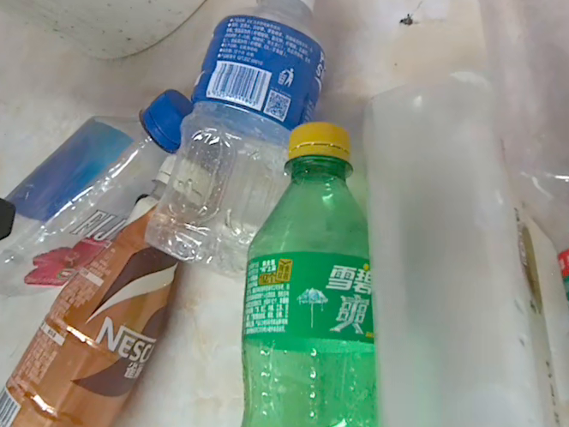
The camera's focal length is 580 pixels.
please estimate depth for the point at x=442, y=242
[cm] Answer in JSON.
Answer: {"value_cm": 20.9}
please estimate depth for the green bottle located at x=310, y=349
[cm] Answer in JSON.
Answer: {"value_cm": 22.6}
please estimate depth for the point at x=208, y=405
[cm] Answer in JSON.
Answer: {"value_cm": 31.7}
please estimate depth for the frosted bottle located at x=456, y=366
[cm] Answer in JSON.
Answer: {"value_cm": 19.6}
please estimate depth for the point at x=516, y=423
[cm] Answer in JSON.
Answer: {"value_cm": 18.3}
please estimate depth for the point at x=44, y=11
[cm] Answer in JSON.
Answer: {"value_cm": 38.3}
